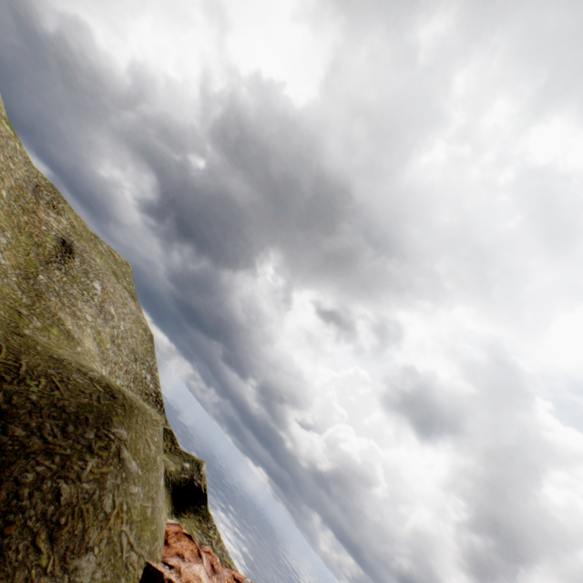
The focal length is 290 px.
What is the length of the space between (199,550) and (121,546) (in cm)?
995

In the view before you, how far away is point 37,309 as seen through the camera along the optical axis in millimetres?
28688

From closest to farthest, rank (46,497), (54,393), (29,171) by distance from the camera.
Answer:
(46,497), (54,393), (29,171)

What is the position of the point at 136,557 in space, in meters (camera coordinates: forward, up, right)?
(18.42, -16.78, -9.82)

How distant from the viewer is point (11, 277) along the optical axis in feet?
94.6

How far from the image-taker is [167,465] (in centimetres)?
3612

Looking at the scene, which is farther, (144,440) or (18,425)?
(144,440)

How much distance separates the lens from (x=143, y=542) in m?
19.3

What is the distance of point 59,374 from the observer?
21.3 metres

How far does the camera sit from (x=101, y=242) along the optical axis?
7175cm

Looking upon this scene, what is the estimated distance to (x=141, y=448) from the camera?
22.0 metres

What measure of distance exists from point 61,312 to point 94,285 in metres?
13.3

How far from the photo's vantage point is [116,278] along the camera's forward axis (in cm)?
6331

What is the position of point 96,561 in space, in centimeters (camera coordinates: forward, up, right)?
(1566, -1451, -1049)

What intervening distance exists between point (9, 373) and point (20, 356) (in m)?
2.27

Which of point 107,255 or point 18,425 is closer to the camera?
point 18,425

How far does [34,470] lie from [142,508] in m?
7.96

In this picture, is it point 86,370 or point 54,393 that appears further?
point 86,370

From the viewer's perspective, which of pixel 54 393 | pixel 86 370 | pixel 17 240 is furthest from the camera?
pixel 17 240

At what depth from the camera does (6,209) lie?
34.2m

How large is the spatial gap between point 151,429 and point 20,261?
24504 mm

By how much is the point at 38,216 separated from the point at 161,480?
40.4m

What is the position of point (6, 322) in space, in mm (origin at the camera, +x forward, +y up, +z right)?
(23828, -2569, -23270)
